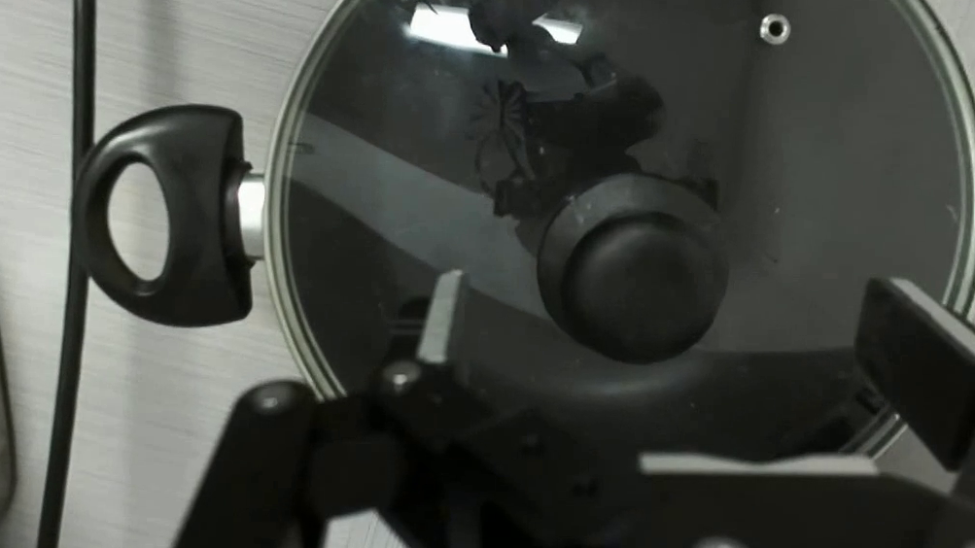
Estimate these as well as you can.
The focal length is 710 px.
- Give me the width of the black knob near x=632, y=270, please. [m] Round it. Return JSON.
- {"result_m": 0.06}
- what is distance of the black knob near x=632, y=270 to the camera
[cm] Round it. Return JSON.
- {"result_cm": 20}
